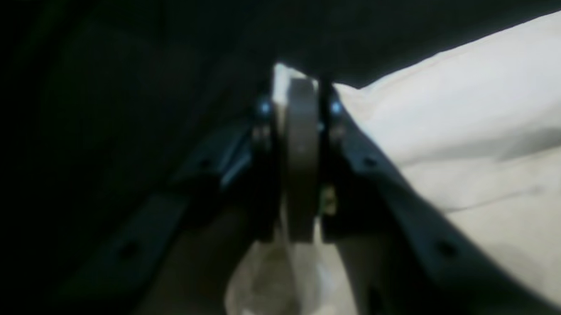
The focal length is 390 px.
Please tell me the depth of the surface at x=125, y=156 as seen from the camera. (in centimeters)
23.6
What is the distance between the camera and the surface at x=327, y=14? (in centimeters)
22.6
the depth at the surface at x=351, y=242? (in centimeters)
9.3
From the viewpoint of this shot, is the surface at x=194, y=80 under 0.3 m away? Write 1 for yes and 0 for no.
1
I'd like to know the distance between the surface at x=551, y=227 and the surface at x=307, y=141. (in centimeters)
17.5
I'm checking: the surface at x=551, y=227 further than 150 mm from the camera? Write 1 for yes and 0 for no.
1
